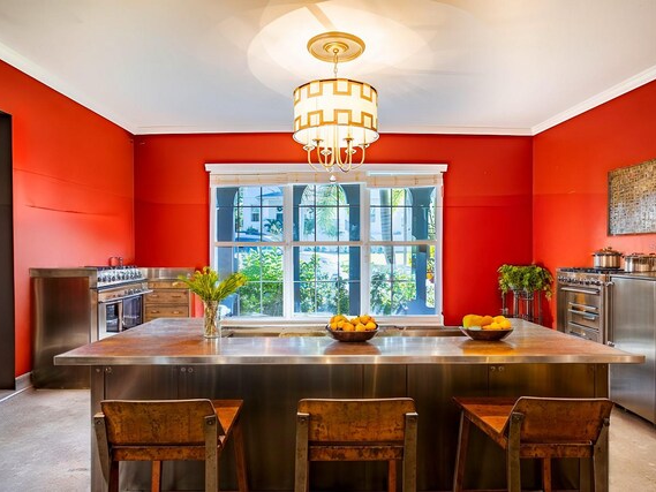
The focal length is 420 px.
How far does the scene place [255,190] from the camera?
5.53m

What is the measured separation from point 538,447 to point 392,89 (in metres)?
3.36

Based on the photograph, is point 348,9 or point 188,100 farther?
point 188,100

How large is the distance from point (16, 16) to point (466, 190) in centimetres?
481

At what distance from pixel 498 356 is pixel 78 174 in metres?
4.36

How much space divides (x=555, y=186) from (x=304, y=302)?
3427mm

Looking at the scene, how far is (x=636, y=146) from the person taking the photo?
384cm

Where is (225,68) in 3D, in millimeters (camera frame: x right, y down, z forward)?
(-882, -1526, 3588)

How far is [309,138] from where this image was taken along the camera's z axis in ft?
9.12

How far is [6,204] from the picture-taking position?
138 inches

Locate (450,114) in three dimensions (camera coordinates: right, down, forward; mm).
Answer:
(1411, -1519, 4834)

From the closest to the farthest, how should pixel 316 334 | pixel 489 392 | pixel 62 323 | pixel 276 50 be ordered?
pixel 489 392, pixel 316 334, pixel 276 50, pixel 62 323

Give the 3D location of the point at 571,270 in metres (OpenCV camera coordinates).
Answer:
(2.31, 0.23, 3.98)

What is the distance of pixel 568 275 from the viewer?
3943 millimetres

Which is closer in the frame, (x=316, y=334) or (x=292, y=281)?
(x=316, y=334)

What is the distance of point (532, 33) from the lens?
118 inches

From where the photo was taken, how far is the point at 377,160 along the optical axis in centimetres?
542

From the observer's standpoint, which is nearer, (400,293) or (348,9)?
(348,9)

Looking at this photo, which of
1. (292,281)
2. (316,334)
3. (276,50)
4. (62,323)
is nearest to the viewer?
(316,334)

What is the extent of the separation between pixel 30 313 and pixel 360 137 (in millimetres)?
3332

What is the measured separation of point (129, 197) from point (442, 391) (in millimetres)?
4692

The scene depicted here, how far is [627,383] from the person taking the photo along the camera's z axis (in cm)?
330

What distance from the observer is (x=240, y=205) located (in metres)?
5.55
